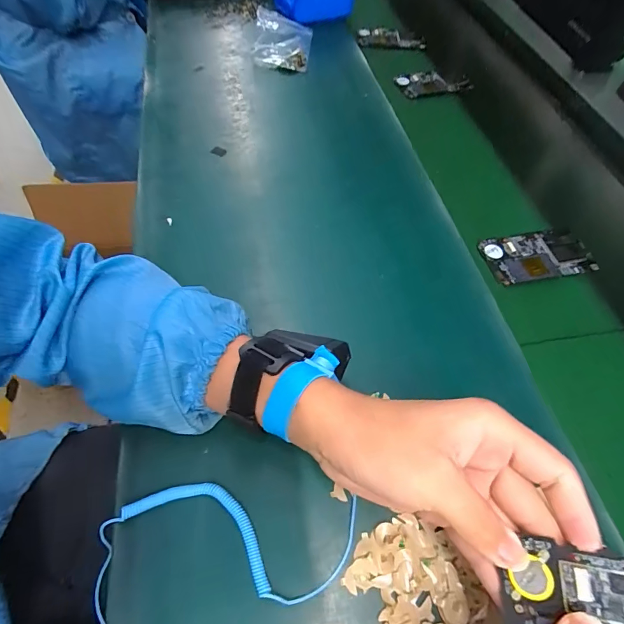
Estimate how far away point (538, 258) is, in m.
0.425
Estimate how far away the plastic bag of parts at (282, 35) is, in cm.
62.8
